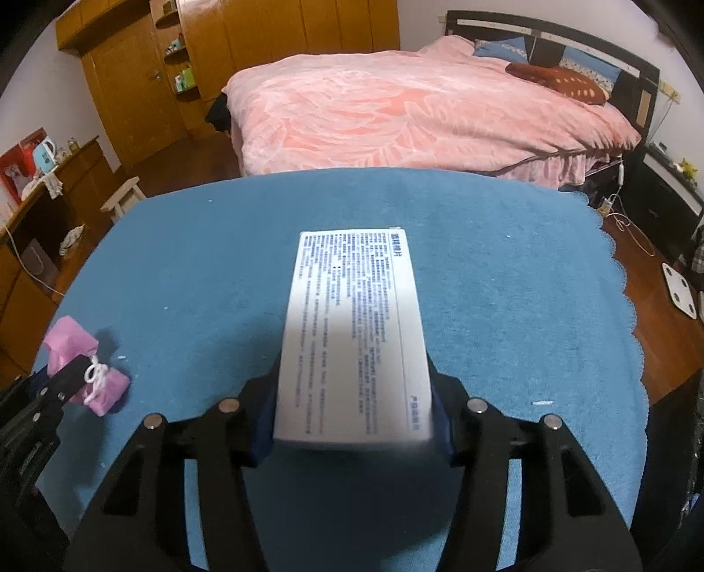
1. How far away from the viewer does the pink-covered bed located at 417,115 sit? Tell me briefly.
The pink-covered bed located at 417,115 is at a depth of 373 mm.
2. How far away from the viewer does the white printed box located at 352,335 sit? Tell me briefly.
The white printed box located at 352,335 is at a depth of 102 mm.
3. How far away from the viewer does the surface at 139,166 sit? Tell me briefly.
The surface at 139,166 is at a depth of 2183 mm.
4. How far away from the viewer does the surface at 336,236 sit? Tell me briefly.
The surface at 336,236 is at a depth of 135 mm.
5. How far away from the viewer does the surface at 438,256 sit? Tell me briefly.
The surface at 438,256 is at a depth of 167 mm.
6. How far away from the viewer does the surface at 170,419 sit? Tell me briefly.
The surface at 170,419 is at a depth of 114 mm.
